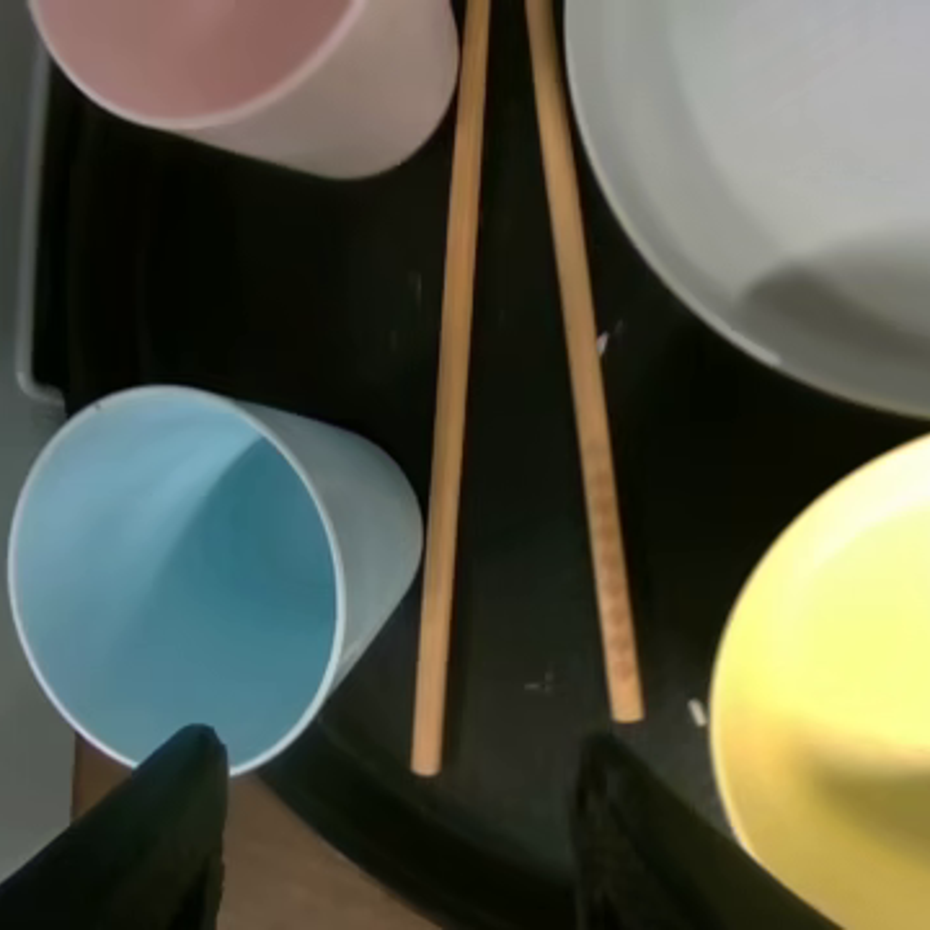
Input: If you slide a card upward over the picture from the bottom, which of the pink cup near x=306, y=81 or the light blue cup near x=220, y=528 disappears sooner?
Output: the light blue cup
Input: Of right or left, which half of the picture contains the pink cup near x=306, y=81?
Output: left
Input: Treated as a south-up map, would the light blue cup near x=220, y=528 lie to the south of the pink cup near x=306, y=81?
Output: no
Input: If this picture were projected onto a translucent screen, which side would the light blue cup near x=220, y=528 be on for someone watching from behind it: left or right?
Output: right
